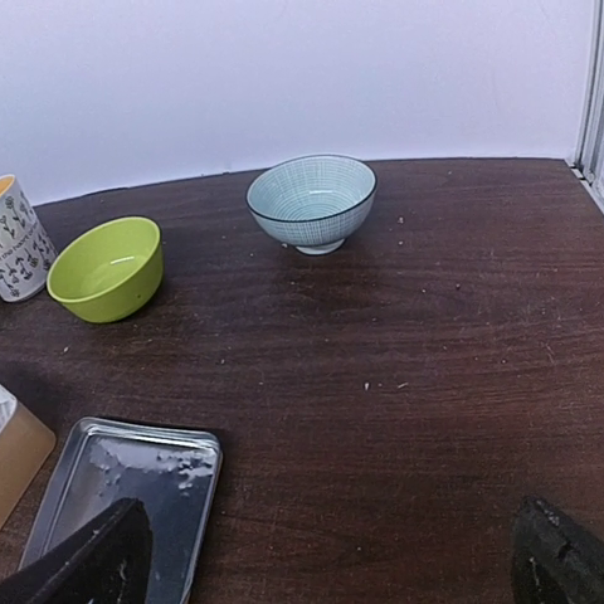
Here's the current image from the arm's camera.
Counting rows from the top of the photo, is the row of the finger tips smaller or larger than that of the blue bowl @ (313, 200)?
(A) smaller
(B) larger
B

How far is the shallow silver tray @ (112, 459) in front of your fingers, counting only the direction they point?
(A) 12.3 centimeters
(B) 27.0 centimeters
A

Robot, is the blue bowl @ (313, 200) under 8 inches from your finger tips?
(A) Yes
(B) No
B

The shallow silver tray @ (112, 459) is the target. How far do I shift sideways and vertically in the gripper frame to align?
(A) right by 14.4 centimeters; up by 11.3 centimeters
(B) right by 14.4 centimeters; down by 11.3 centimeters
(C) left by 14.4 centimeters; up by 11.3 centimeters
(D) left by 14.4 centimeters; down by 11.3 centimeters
D

